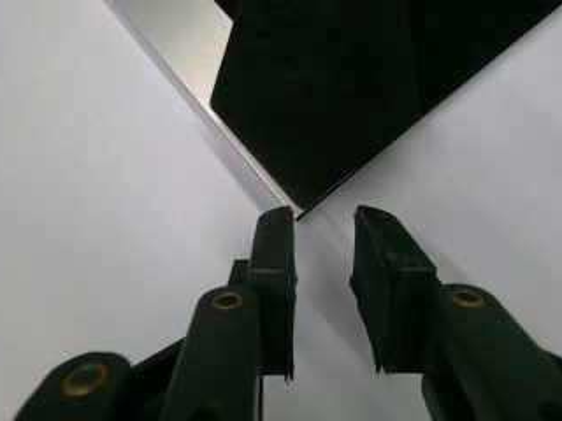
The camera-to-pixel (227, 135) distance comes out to 5.3 inches.
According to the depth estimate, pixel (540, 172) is 5.0 inches from the camera.
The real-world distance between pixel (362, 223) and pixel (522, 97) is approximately 3.5 inches.
